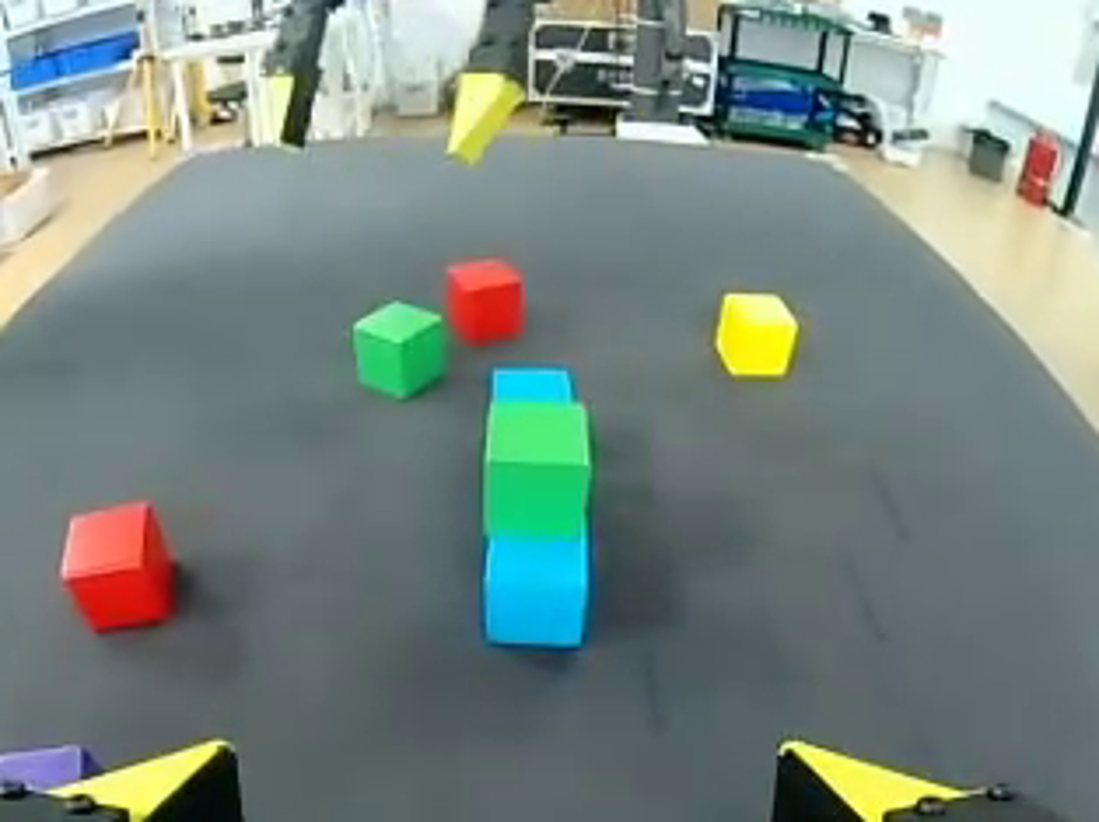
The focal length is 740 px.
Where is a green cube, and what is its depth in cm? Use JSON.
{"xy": [397, 344], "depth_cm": 31.2}
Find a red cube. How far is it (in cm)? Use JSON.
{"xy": [117, 575], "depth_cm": 21.1}
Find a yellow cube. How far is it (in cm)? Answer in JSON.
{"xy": [757, 337], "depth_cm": 34.3}
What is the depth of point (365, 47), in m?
3.16
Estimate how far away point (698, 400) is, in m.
0.34
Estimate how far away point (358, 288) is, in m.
0.41
